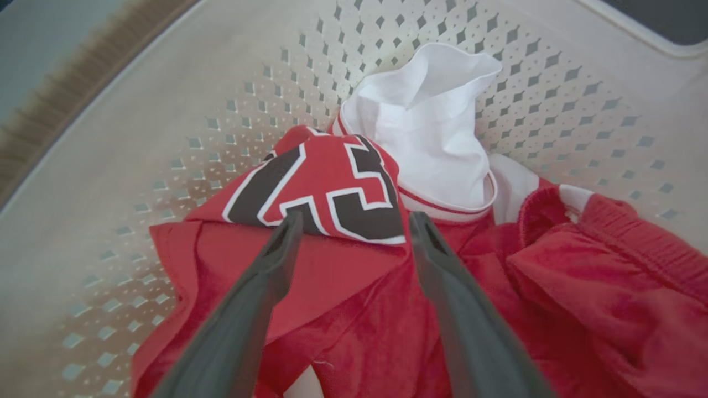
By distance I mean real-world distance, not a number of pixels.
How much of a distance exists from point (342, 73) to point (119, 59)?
5.15 inches

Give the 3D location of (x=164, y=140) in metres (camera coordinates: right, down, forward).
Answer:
(-0.086, -0.031, 0.115)

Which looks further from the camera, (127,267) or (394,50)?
(394,50)

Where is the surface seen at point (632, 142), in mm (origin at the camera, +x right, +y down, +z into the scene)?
(145, -36, 132)

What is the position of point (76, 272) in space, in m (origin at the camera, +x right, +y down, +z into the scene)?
(-0.119, 0.027, 0.105)

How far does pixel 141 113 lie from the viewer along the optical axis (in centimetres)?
10.1

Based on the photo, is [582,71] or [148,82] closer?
[148,82]

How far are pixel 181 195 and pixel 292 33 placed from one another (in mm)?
105

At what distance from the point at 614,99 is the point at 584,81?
0.017 meters

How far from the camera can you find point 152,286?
14.9 cm

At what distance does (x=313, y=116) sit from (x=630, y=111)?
18.6 cm

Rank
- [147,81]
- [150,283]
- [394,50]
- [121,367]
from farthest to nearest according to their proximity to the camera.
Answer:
1. [394,50]
2. [150,283]
3. [121,367]
4. [147,81]

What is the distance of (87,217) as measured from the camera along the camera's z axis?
0.334 feet

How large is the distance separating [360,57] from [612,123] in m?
0.154

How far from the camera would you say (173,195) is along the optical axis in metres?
0.137

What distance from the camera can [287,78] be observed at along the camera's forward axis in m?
0.155

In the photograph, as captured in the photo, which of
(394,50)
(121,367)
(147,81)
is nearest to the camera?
(147,81)

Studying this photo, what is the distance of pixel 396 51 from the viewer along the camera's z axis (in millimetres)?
180

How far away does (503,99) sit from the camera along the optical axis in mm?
170

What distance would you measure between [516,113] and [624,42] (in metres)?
0.063

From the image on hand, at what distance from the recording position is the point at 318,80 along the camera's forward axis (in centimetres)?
17.7

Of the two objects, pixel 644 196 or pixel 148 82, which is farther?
pixel 644 196

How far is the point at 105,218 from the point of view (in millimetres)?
109
